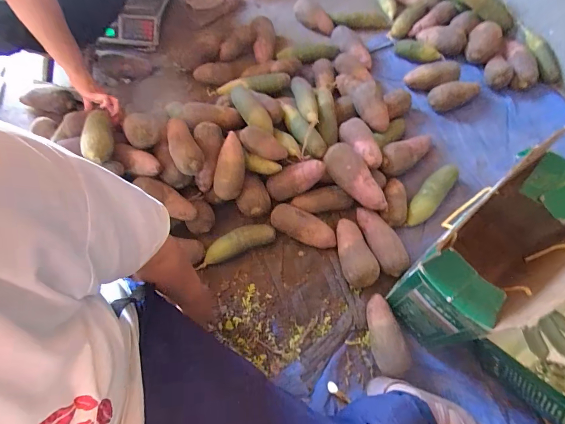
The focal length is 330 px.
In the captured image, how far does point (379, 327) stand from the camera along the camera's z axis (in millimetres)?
688

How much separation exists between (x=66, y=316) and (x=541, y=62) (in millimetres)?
1231

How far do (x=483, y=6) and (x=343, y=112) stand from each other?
57.8 centimetres

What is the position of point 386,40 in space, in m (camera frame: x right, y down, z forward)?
(0.334, -0.554, 1.079)

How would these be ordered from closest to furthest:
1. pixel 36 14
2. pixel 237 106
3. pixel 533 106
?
pixel 36 14 → pixel 237 106 → pixel 533 106

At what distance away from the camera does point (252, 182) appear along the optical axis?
2.676 ft

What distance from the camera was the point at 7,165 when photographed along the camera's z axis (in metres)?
0.171

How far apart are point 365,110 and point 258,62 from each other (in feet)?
1.168

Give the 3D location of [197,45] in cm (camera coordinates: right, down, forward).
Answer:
(-26.1, -51.2, 102.6)

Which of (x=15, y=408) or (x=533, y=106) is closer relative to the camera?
(x=15, y=408)

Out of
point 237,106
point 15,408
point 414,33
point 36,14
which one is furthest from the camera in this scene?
point 414,33

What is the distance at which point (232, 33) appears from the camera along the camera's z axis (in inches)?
41.28

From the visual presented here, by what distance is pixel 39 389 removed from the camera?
8.18 inches

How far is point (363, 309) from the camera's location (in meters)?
0.743

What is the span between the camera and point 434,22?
3.602 feet

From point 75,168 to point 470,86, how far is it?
1050 mm

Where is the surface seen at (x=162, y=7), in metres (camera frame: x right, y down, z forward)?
(-0.373, -0.635, 1.042)

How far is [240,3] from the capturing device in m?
1.124

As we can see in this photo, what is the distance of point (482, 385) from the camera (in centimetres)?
67.9

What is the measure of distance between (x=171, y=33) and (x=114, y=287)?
104.9 centimetres

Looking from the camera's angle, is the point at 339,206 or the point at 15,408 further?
the point at 339,206

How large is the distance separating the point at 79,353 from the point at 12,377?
0.134ft

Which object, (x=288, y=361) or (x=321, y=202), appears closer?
(x=288, y=361)
